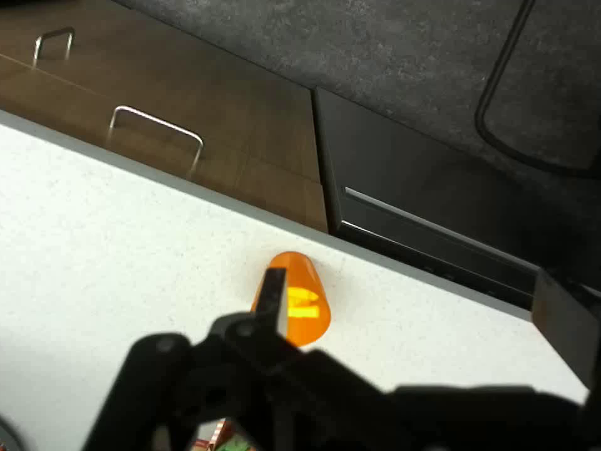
* **camera depth of the spot at (x=128, y=328):** 0.546m
* **the spot at (x=382, y=398) compared to the spot at (x=379, y=328), nearer:** the spot at (x=382, y=398)
* **the spot at (x=268, y=53) depth:** 1.259m
* **dist the spot at (x=382, y=398) to the spot at (x=268, y=53):** 1.280m
* **range to the spot at (x=547, y=49):** 1.279m
* **which farther the spot at (x=283, y=146) or the spot at (x=185, y=330):** the spot at (x=283, y=146)
